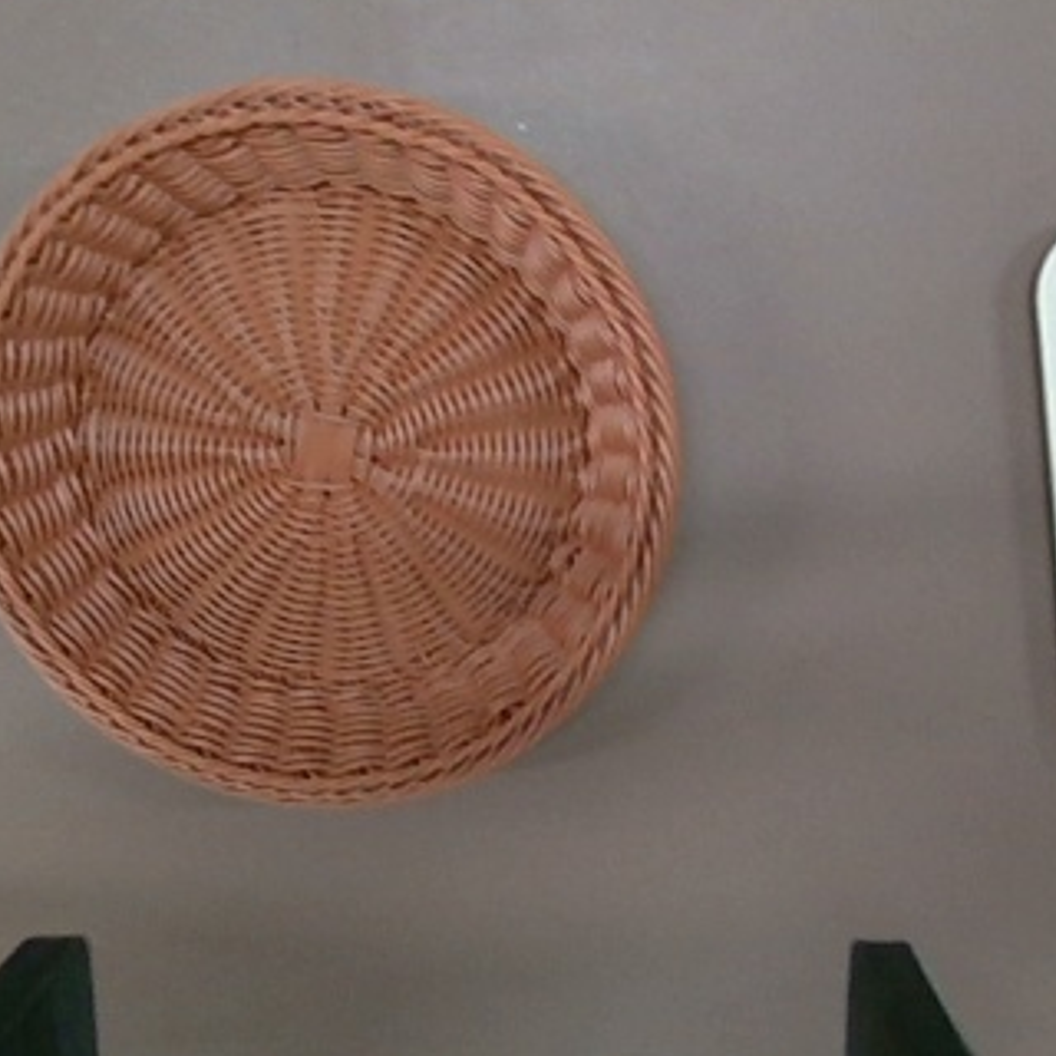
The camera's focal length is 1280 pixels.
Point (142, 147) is 5.8 centimetres above the table.
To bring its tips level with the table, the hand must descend 41.9 centimetres.
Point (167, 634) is 1.6 centimetres above the table.
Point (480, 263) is 1.7 centimetres above the table.
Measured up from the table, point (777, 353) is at 0.0 centimetres.
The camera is 56.8 centimetres above the table.
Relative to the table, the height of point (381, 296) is 1.6 centimetres.
